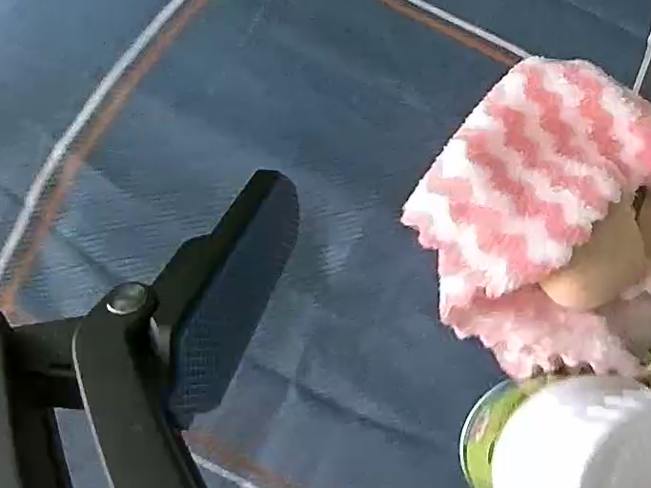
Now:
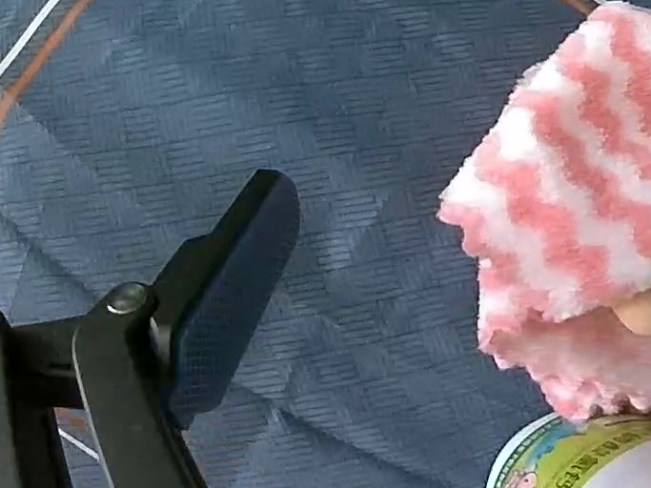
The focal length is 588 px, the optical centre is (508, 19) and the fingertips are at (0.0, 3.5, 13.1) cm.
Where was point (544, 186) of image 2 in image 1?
[475, 194]
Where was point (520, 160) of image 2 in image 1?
[457, 177]
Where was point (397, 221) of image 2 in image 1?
[381, 233]
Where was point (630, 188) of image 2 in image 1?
[542, 192]
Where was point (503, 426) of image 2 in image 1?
[471, 391]
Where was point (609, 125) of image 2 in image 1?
[528, 149]
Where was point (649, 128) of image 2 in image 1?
[562, 149]
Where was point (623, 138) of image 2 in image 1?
[540, 158]
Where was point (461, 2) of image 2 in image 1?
[423, 70]
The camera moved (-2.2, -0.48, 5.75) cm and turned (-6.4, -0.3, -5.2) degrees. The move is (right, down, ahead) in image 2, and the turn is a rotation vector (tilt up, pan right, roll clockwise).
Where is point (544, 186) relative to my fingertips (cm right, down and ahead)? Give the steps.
Match in image 1: (475, 194)
Lens distortion: small
With the camera's turn undone = (475, 194) rotated by (6.4, 0.3, 5.2) degrees = (467, 121)
Shift in x = 467 - 544 = -77 px
Pixels from centre = 467 - 508 = -41 px
Depth = (focal length * move right - pixels from centre * move ahead) / shift = (588 * (-2.2) - (-41) * 5.75) / (-77) = (-1293.6 - (-235.75)) / (-77) = -1057.85 / (-77) = 13.7 cm
Right of the camera ~ 0.9 cm
Down from the camera ~ 4.0 cm
From the fingertips = (right, down, depth) - fingertips = (0.9, 4.0, 13.7) - (0.0, 3.5, 13.1) = (0.9, 0.5, 0.6) cm
If I closed now, would that point be between the fingertips? yes
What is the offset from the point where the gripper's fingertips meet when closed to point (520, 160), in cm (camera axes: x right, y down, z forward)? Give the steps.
Match in image 1: (457, 177)
Lens distortion: small
With the camera's turn undone = (457, 177) rotated by (6.4, 0.3, 5.2) degrees = (450, 103)
Shift in x = 450 - 520 = -70 px
Pixels from centre = 450 - 508 = -58 px
Depth = (focal length * move right - pixels from centre * move ahead) / shift = (588 * (-2.2) - (-58) * 5.75) / (-70) = (-1293.6 - (-333.5)) / (-70) = -960.1 / (-70) = 13.7 cm
Right of the camera = (x - centre x) * depth / focal length = (520 - 508) * 13.7 / 588 = 0.3 cm
Down from the camera = (y - centre y) * depth / focal length = (160 - 19) * 13.7 / 588 = 3.3 cm
From the fingertips = (right, down, depth) - fingertips = (0.3, 3.3, 13.7) - (0.0, 3.5, 13.1) = (0.3, -0.2, 0.6) cm
If I closed now, would that point be between the fingertips? maybe
